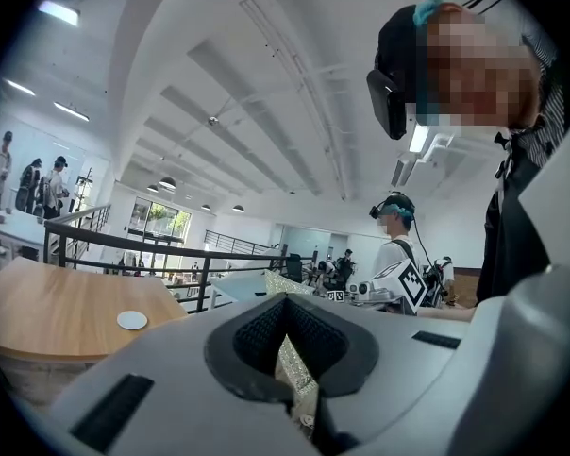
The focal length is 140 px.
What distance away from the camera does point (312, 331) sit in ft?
0.244

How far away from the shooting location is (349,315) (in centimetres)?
6.7

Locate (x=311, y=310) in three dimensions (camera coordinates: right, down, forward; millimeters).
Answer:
(16, 50, 79)

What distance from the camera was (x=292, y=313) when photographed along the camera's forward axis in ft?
0.309

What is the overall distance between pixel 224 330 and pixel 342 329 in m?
0.057

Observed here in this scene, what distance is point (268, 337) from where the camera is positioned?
8.2 centimetres

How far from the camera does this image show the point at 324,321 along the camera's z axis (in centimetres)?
6.7

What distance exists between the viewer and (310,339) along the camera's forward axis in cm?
7.7

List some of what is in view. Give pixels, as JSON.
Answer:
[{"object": "small white plate", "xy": [133, 320]}, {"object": "round wooden table", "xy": [53, 312]}]

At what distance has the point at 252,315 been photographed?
7.3 cm

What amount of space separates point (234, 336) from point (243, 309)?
0.023 metres

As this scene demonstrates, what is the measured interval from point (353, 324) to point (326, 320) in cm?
1.5

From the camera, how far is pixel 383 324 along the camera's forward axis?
54mm

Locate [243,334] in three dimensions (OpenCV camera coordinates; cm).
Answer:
(-2.2, 5.6, 6.3)
